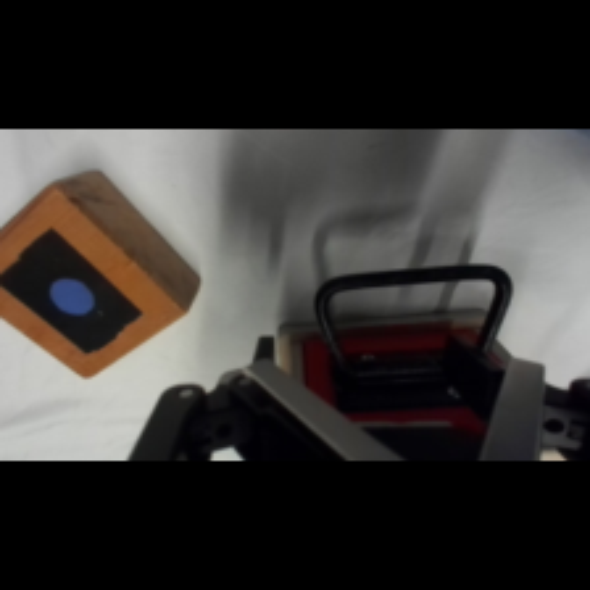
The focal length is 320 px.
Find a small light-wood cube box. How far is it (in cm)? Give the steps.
Pixel: (85, 275)
Edge pixels: (25, 333), (146, 223)
Span in the image = √((146 - 25)² + (333 - 223)²) = 164 px
True span ≈ 9.5 cm
Depth = focal length · true span / span in the image = 320 · 9.5 / 164 = 18.5 cm
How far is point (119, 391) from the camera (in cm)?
26.0
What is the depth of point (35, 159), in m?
0.18
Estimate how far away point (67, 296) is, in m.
0.18
